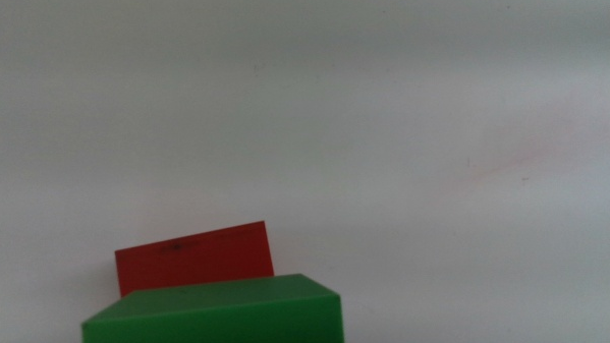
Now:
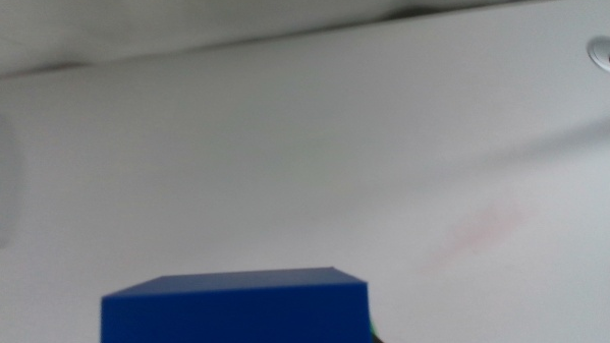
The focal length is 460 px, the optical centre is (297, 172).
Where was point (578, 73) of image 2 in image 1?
out of view
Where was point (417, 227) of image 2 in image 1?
[392, 120]
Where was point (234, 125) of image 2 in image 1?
out of view
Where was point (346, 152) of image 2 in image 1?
out of view
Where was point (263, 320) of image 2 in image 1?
moved
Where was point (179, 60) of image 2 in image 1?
out of view
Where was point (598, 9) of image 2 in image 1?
out of view
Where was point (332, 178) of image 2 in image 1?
[251, 1]
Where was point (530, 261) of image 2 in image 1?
[583, 211]
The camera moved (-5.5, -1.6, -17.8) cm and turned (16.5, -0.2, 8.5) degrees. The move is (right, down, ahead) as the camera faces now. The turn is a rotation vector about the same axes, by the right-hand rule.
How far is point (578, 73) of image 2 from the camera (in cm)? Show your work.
Same point in image 1: out of view, so can't triangulate
Depth by eye ~ 41.3 cm
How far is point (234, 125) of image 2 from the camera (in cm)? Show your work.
Same point in image 1: out of view, so can't triangulate
Depth by eye ~ 40.6 cm
